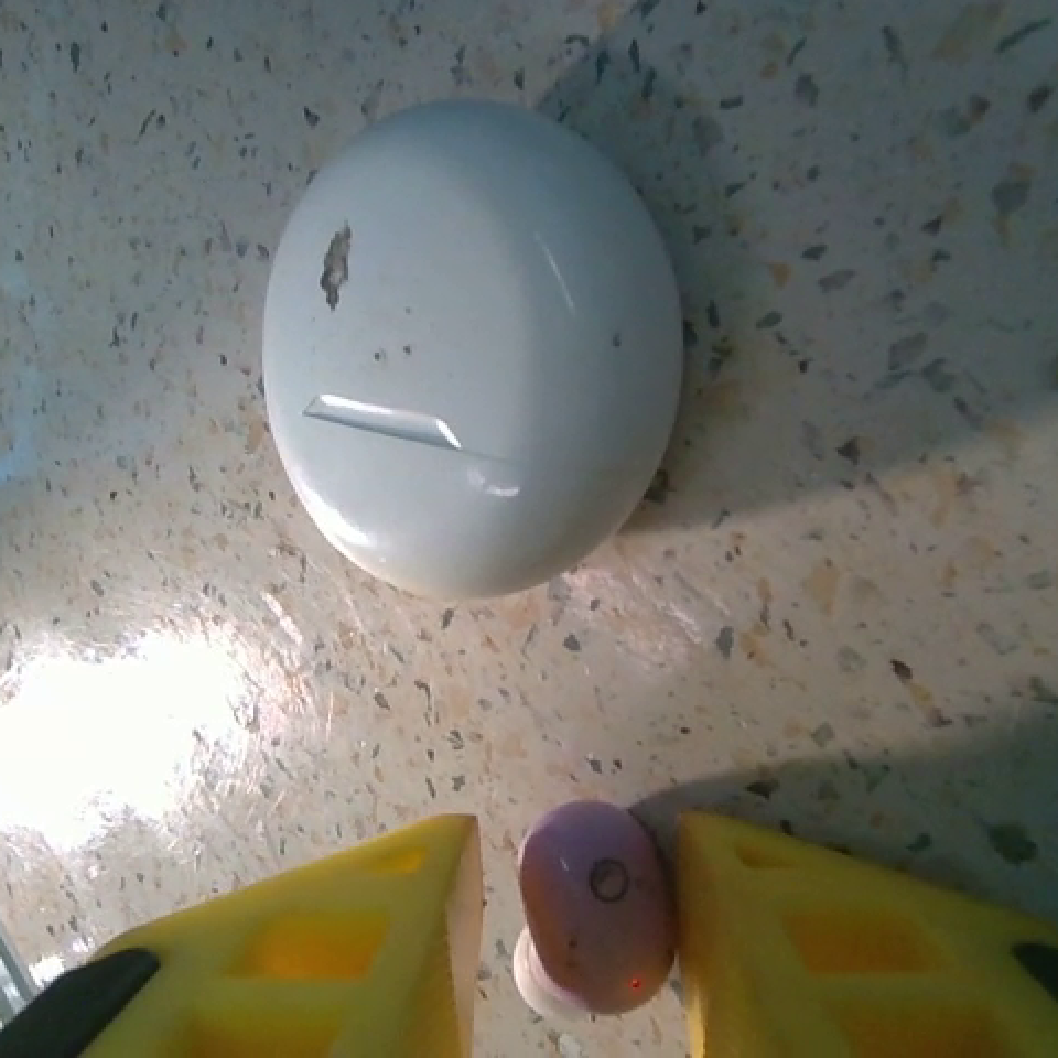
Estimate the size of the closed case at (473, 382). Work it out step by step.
True size ≈ 4.7 cm
Endpoints: (473, 100), (473, 598)
Size in pixels = 598 − 100 = 498 px
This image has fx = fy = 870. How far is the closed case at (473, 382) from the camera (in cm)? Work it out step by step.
Distance = focal length × true size / size in pixels = 870 × 4.7 / 498 = 8.2 cm
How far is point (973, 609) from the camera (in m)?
0.074
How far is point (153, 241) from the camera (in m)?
0.138
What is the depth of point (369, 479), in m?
0.085
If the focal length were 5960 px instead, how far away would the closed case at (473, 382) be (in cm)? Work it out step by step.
Distance = focal length × true size / size in pixels = 5960 × 4.7 / 498 = 56.2 cm
